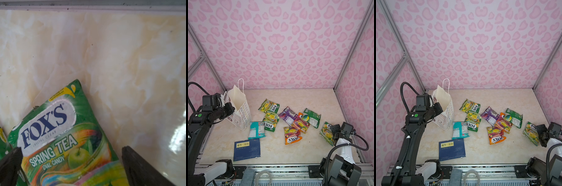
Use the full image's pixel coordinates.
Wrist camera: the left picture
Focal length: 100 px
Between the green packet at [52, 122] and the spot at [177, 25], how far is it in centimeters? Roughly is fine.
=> 14
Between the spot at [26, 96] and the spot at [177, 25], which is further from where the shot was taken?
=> spot at [26, 96]
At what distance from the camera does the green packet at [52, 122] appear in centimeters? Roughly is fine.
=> 11
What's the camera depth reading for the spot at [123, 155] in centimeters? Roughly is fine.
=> 10
